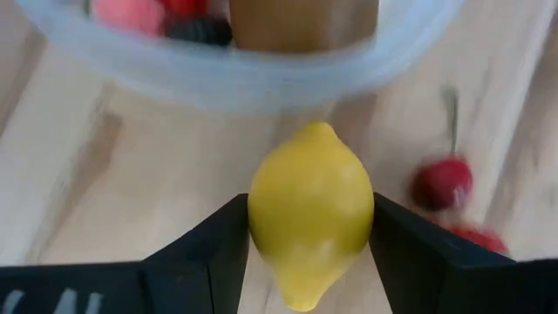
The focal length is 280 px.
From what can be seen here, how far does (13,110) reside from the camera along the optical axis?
13.4 cm

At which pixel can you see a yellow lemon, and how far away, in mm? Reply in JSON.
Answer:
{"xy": [310, 209], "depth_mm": 80}

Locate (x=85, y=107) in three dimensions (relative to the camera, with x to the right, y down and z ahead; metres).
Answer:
(-0.093, -0.024, 0.132)

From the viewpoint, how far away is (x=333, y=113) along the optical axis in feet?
0.407

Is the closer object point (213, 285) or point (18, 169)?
point (213, 285)

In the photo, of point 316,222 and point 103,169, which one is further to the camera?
point 103,169

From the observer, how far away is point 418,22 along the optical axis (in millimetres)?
81

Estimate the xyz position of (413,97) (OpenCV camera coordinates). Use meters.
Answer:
(0.056, -0.027, 0.123)

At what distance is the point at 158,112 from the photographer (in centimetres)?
12.9

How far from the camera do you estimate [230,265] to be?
7.6 cm

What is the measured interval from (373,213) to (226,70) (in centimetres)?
6.3

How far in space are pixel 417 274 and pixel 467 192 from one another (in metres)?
0.049

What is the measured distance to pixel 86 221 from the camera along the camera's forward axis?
0.125 metres

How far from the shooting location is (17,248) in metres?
0.126

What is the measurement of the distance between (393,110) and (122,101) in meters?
0.123

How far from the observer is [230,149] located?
4.92 inches
